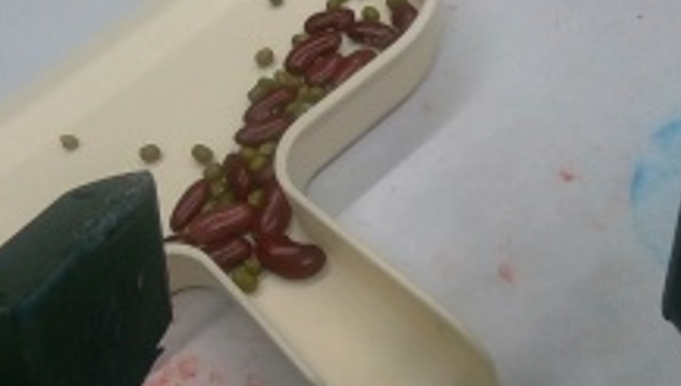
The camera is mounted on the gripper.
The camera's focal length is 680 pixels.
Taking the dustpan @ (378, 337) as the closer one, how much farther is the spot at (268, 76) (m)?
Approximately 0.050 metres.
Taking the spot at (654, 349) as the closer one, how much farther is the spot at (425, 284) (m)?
Approximately 0.021 metres.
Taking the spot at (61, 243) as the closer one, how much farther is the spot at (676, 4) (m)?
Approximately 0.096 metres.
